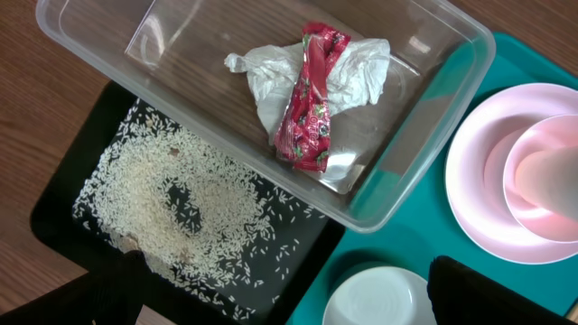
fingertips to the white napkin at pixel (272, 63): 21 cm.
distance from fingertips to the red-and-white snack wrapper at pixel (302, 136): 18 cm.
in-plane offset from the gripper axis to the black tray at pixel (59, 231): 25 cm to the left / 13 cm down.
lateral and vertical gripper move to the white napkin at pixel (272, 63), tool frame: 2 cm to the left / 4 cm up.
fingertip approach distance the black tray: 18 cm.
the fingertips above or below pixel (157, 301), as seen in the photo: Above.
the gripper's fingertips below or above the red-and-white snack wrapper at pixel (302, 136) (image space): Below.
